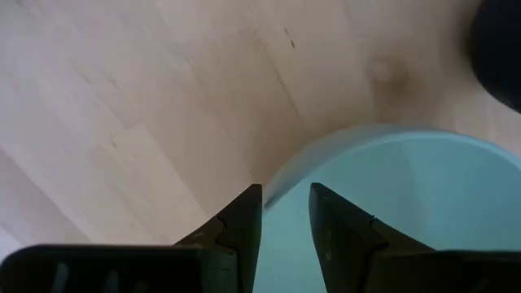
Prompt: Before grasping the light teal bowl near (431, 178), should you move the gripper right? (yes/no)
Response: yes

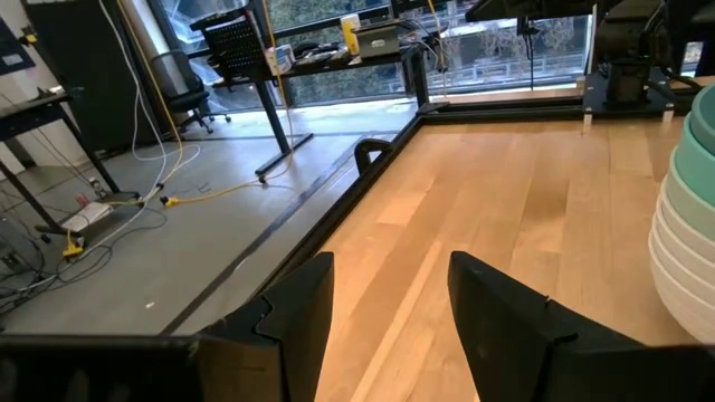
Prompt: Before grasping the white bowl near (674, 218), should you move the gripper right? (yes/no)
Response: yes

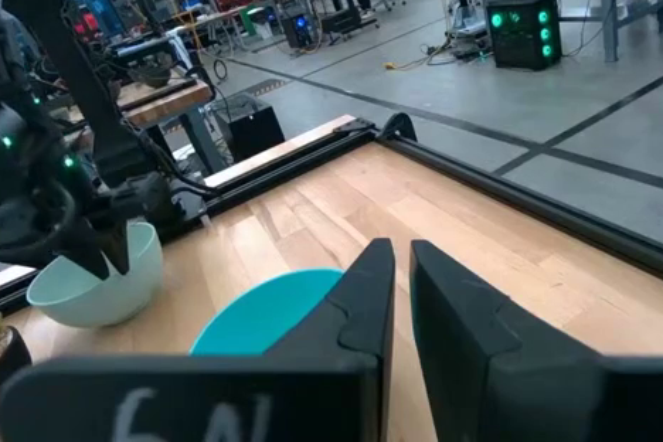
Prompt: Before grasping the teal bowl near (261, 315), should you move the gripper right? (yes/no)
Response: no

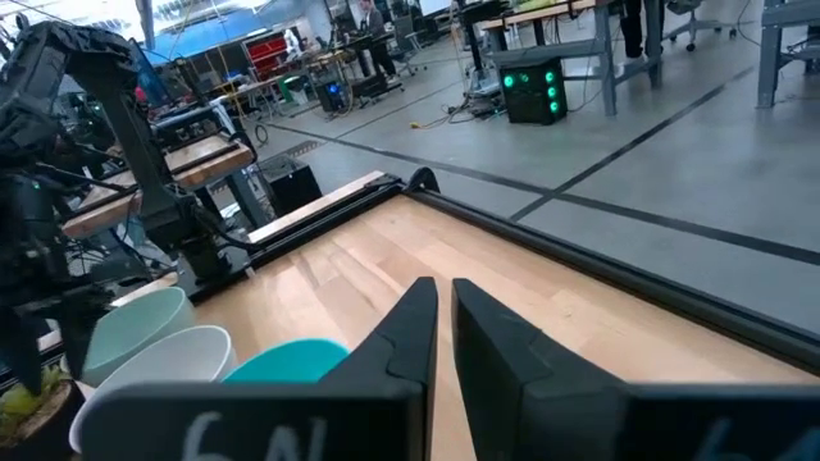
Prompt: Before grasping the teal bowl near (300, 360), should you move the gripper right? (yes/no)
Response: no

